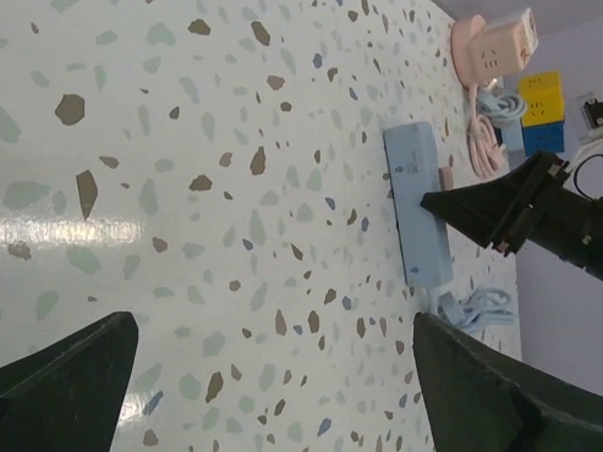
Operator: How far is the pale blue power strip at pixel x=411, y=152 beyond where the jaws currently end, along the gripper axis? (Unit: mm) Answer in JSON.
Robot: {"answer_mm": 312}
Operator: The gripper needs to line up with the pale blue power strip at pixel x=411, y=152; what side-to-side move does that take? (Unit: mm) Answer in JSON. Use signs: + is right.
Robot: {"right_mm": 126}
